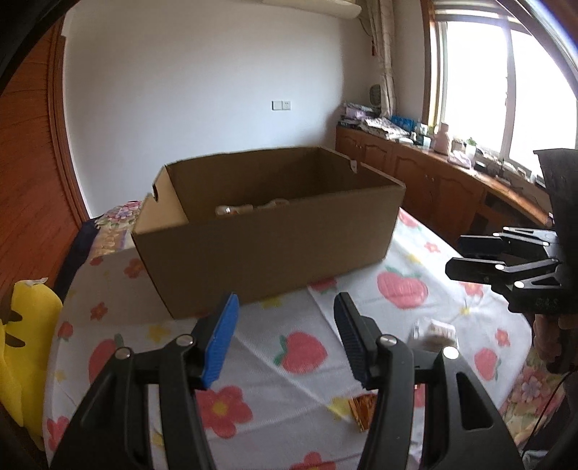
Is an open cardboard box visible?

yep

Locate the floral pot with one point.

I can't find the floral pot in this picture.

How far does the camera sit from the spot at (419,276) in centimetres?

Depth: 28.9 cm.

Need to know the nearer one: the spot at (256,158) or the small brown wrapper.

The small brown wrapper is in front.

